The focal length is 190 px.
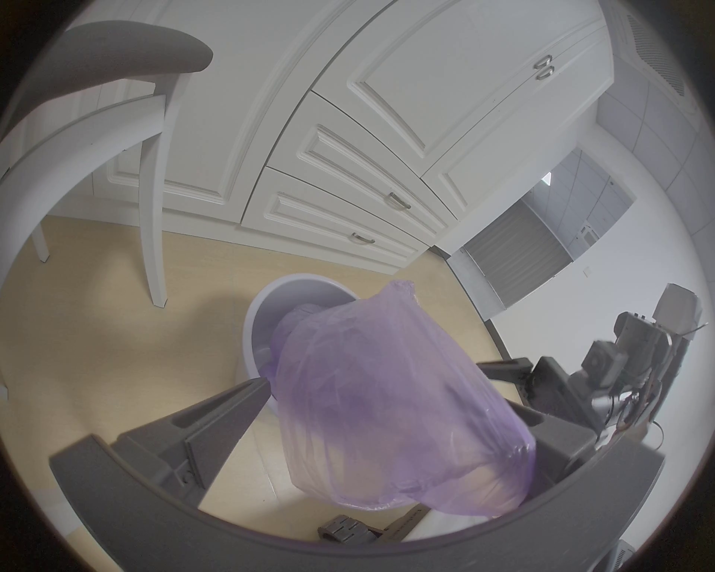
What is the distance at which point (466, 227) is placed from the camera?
1.92 m

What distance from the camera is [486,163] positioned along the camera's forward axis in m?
0.54

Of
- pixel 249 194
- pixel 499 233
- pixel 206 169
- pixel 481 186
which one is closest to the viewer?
pixel 206 169

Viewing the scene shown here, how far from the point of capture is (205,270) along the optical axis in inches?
16.06

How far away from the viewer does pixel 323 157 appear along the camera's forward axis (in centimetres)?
38.9

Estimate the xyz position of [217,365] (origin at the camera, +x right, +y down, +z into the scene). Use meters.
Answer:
(-0.280, 0.158, 0.319)

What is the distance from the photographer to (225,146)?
28.3 centimetres

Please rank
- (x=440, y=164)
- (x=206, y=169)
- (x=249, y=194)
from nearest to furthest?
(x=206, y=169)
(x=249, y=194)
(x=440, y=164)

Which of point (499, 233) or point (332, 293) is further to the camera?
point (499, 233)

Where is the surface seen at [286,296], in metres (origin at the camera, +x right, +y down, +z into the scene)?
(-0.107, 0.015, 0.283)

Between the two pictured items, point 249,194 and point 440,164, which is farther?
point 440,164

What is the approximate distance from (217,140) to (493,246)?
5.77 meters

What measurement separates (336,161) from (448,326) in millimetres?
1160

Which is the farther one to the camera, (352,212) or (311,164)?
(352,212)

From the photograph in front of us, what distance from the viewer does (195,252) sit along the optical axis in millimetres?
410

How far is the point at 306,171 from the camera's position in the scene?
406 mm

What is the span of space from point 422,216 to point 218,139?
66.4cm

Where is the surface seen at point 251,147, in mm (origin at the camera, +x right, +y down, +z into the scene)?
(-215, -285, 309)

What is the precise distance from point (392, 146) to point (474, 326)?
171.3cm

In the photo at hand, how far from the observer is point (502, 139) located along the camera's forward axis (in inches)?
17.83

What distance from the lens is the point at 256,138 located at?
29.8 cm

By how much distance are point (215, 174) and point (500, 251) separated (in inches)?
228.43

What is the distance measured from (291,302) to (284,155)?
0.32 metres
